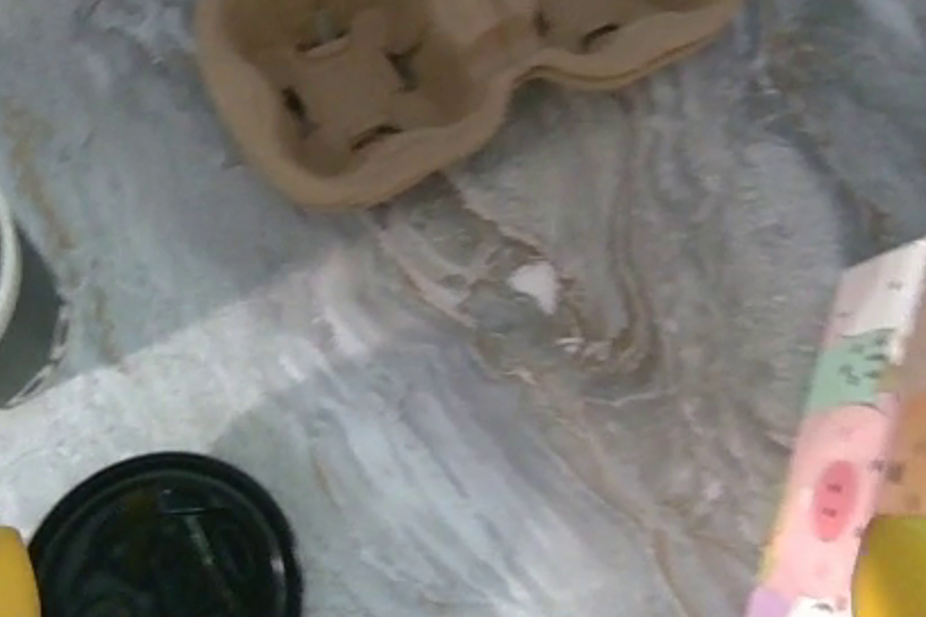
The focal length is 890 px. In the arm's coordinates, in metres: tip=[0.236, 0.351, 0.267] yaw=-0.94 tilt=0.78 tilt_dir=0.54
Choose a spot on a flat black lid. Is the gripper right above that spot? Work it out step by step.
Flat black lid: at (162, 599)
Where the gripper would land: (385, 545)
Gap right in the picture ≈ -0.076 m
Gap up in the picture ≈ -0.016 m
Picture right, in the arm's axes = (cos(yaw), sin(yaw)) = (cos(-0.94), sin(-0.94)) = (0.590, -0.808)
Picture up, in the arm's axes = (-sin(yaw), cos(yaw)) = (0.808, 0.590)
Move = gap right × picture right + gap up × picture up = -0.076 × (0.590, -0.808) + (-0.016) × (0.808, 0.590) = (-0.058, 0.052) m
Goal = tip + move = (0.236, 0.351) + (-0.058, 0.052) = (0.178, 0.403) m
Length of the move = √((-0.058)² + 0.052²) = 0.078 m
Lined up (within 0.02 m)? 0.078 ≥ 0.02, so no
